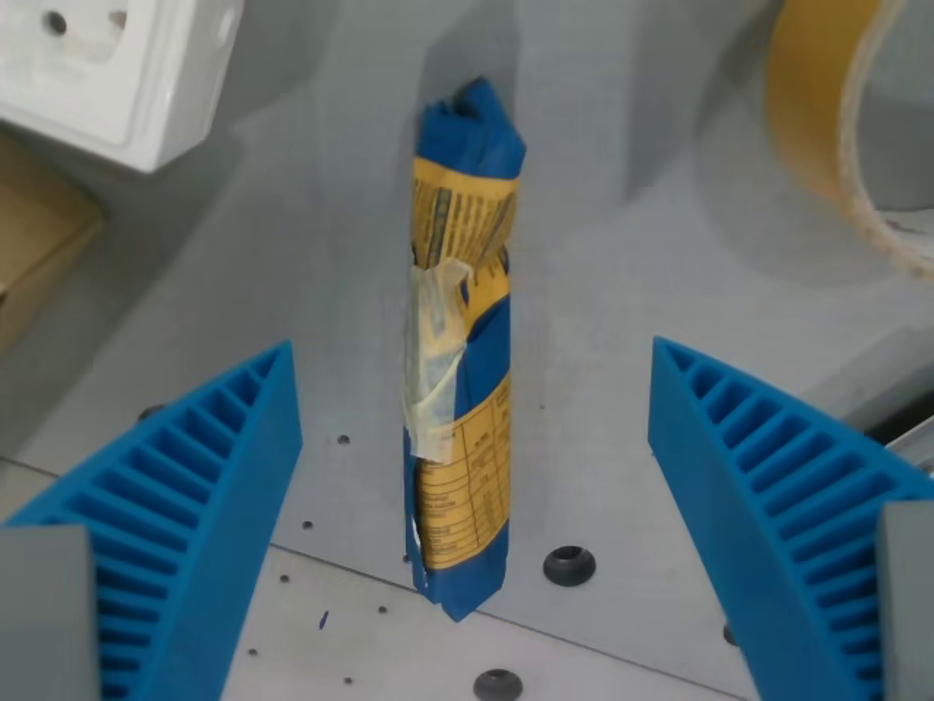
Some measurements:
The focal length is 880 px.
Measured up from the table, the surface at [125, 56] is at 47 mm.
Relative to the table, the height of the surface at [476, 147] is 35 mm.
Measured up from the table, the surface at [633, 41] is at 0 mm.
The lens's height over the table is 240 mm.
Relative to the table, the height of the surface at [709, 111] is 0 mm.
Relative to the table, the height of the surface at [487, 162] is 36 mm.
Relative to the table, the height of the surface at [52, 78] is 42 mm.
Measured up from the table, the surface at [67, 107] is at 46 mm.
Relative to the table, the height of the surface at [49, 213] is 26 mm.
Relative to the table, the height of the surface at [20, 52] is 38 mm.
